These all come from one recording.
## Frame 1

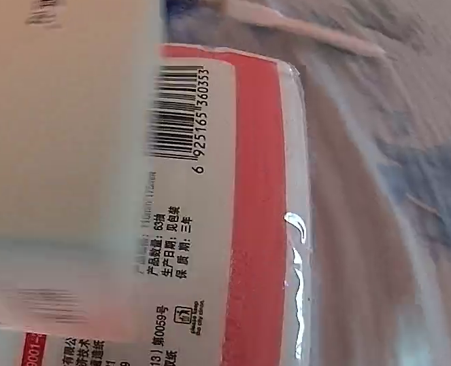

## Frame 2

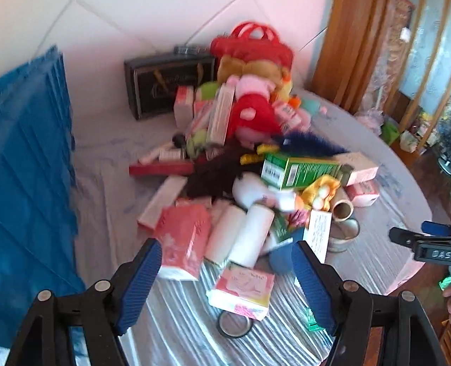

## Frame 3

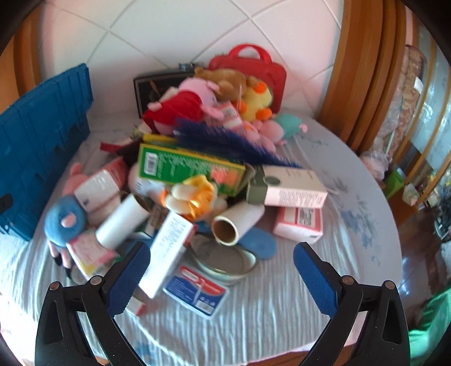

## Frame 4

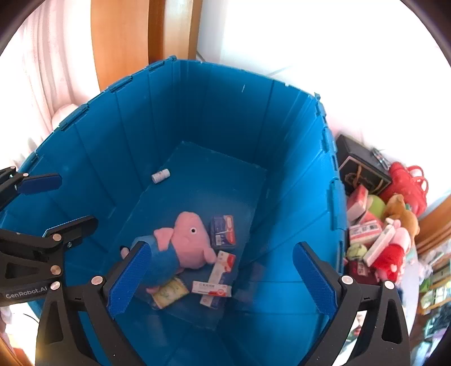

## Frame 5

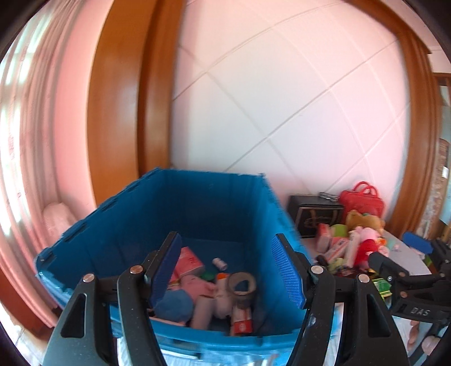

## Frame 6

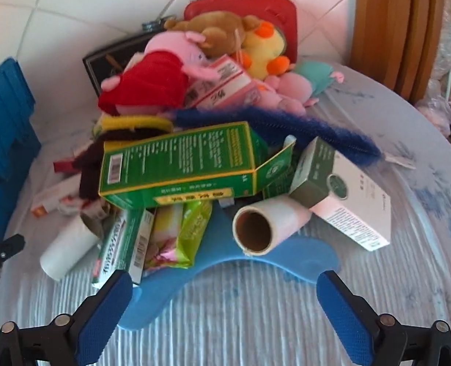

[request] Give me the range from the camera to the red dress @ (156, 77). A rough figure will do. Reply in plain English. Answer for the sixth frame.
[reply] 246 millimetres, roughly.
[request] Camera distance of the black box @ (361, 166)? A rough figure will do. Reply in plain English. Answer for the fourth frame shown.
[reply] The black box @ (361, 166) sits about 450 millimetres away.
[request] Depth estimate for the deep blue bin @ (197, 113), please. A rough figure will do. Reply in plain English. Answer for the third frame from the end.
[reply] I'd estimate 485 millimetres.
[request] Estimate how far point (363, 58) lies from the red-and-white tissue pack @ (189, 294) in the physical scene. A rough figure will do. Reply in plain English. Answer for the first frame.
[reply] I get 170 millimetres.
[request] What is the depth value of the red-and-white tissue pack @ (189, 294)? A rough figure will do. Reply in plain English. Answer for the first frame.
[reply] The depth is 83 millimetres.
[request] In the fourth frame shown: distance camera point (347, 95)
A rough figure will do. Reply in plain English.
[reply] 403 millimetres.
